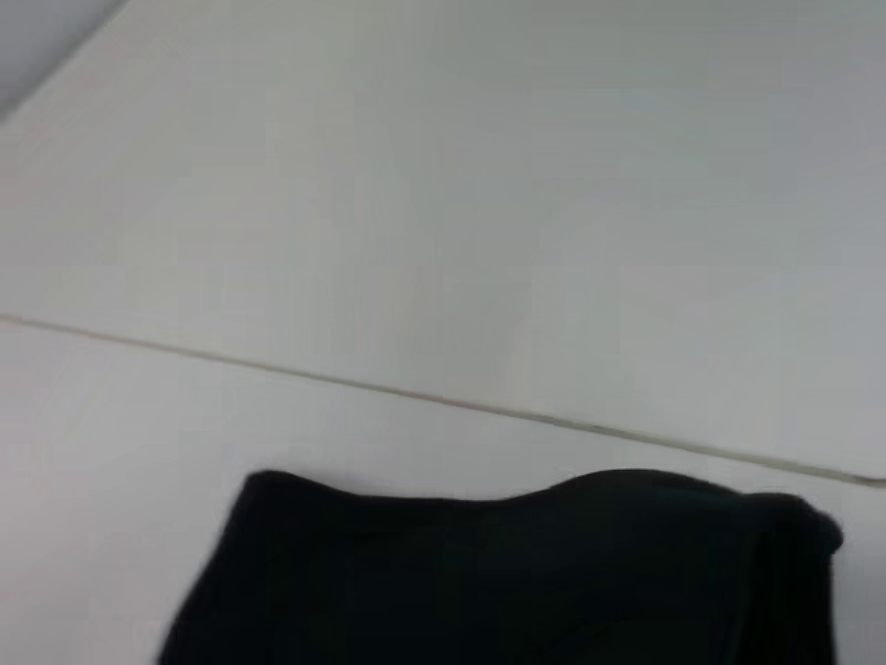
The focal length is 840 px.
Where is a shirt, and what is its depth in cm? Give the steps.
Pixel: (512, 574)
Edge pixels: (205, 567), (832, 567)
Size in the image = 832 - 205 = 627 px
Real size ~ 26.4 cm
Depth = focal length * real size / size in the image = 840 * 26.4 / 627 = 35.4 cm
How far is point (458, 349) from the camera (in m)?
0.438
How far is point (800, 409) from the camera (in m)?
0.370
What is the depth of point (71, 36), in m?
0.821
